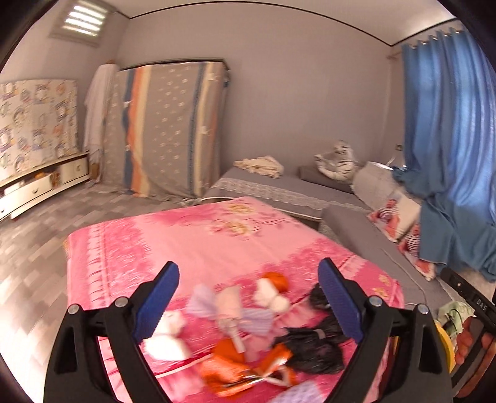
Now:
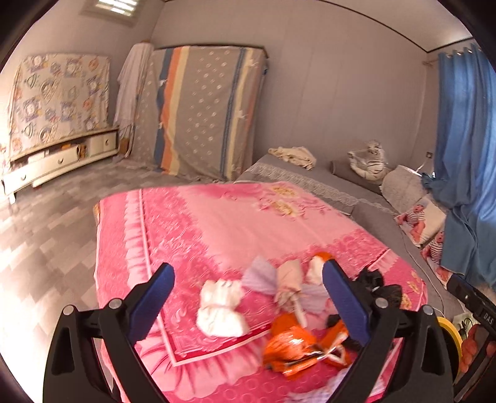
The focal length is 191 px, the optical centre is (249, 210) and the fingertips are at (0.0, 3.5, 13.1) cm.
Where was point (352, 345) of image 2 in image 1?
[300, 366]
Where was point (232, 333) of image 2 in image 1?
[175, 357]
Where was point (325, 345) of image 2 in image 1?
[262, 369]
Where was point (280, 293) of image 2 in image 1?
[219, 320]
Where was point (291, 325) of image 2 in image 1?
[228, 350]
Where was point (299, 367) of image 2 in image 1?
[235, 389]
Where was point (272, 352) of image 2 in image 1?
[207, 375]
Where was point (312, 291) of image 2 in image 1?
[255, 315]
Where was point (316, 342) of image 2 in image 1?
[251, 366]
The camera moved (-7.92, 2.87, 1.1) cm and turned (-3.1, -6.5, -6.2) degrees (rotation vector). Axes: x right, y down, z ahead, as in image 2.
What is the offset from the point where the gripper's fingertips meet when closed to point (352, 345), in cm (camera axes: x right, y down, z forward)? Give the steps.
Same point in image 1: (300, 366)
Lens distortion: too large to triangulate
Depth by eye ~ 20.0 cm
Right of the camera ~ 15.4 cm
Down from the camera ~ 20.1 cm
Offset = (right, down, depth) - fingertips = (15.4, 20.1, 20.0) - (0.0, 3.5, 13.1) = (15.4, 16.6, 6.9) cm
Would closing now pinch that exact spot? no
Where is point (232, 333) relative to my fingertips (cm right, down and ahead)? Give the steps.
Same point in image 1: (175, 357)
Lens distortion: too large to triangulate
Depth by eye ~ 20.2 cm
Right of the camera ~ -2.1 cm
Down from the camera ~ 15.3 cm
Offset = (right, down, depth) - fingertips = (-2.1, 15.3, 20.2) - (0.0, 3.5, 13.1) = (-2.1, 11.8, 7.1) cm
Would closing now pinch that exact spot? no
